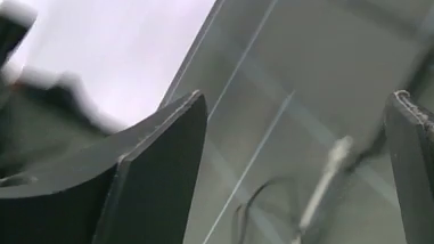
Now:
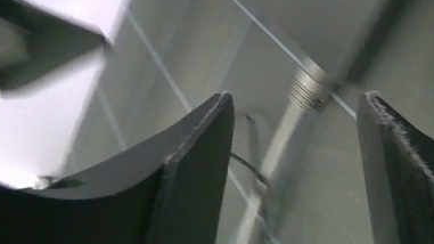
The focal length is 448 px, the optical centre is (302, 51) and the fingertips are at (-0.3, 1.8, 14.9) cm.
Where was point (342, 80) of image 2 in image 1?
[367, 149]
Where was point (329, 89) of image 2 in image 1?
[356, 156]
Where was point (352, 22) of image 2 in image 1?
[375, 108]
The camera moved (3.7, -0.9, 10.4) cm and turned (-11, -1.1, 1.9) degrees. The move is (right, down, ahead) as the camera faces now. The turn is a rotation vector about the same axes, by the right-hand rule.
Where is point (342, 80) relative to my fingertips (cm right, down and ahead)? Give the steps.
In image 1: (367, 149)
Lens distortion: small
Corrected for the turn = (367, 149) rotated by (11, 1.1, -1.9) degrees = (376, 59)
Disparity in x = 376 - 342 = 34 px
Pixels from centre = 376 - 302 = 74 px
Depth = (focal length · move right - pixels from centre · move ahead) / disparity = (448 · 3.7 - 74 · 10.4) / 34 = (1657.6 - 769.6) / 34 = 888 / 34 = 26.1 cm
Right of the camera = (x - centre x) · depth / focal length = (342 - 302) · 26.1 / 448 = 2.3 cm
Down from the camera = (y - centre y) · depth / focal length = (80 - 51) · 26.1 / 448 = 1.7 cm
Offset = (right, down, depth) - fingertips = (2.3, 1.7, 26.1) - (-0.3, 1.8, 14.9) = (2.6, -0.1, 11.2) cm
Between the fingers? no
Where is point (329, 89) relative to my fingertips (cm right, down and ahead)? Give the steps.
In image 1: (356, 156)
Lens distortion: small
Corrected for the turn = (356, 156) rotated by (11, 1.1, -1.9) degrees = (365, 66)
Disparity in x = 365 - 329 = 36 px
Pixels from centre = 365 - 302 = 63 px
Depth = (focal length · move right - pixels from centre · move ahead) / disparity = (448 · 3.7 - 63 · 10.4) / 36 = (1657.6 - 655.2) / 36 = 1002.4 / 36 = 27.8 cm
Right of the camera = (x - centre x) · depth / focal length = (329 - 302) · 27.8 / 448 = 1.7 cm
Down from the camera = (y - centre y) · depth / focal length = (89 - 51) · 27.8 / 448 = 2.4 cm
Offset = (right, down, depth) - fingertips = (1.7, 2.4, 27.8) - (-0.3, 1.8, 14.9) = (2.0, 0.6, 12.9) cm
Between the fingers? no
